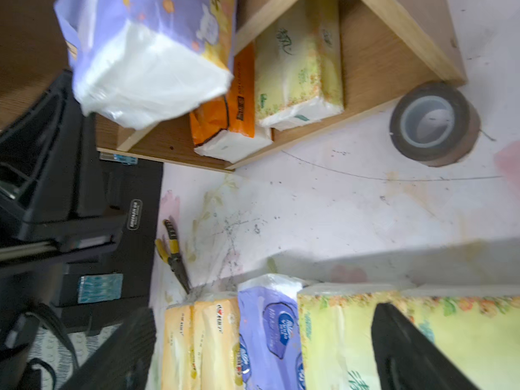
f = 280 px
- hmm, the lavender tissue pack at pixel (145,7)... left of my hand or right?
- left
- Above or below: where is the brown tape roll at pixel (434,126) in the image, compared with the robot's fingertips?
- above
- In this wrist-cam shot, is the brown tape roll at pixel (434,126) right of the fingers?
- yes
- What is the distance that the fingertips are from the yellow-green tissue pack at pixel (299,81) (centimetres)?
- 21.5 centimetres
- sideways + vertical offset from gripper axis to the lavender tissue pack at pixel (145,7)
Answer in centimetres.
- 4.6 centimetres left; 8.8 centimetres up
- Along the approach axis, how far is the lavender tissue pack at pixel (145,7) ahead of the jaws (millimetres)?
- 60 millimetres
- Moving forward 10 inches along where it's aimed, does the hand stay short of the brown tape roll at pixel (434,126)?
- no
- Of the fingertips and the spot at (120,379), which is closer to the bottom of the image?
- the spot at (120,379)
